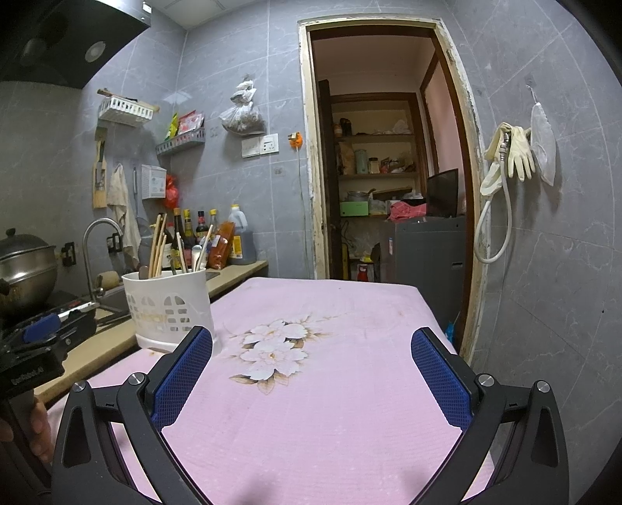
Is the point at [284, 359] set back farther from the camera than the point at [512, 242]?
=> No
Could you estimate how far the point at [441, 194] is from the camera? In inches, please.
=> About 53.9 in
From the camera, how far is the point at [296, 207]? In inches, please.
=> About 38.3 in
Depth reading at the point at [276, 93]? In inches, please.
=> About 34.8 in
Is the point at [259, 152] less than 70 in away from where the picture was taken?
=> Yes
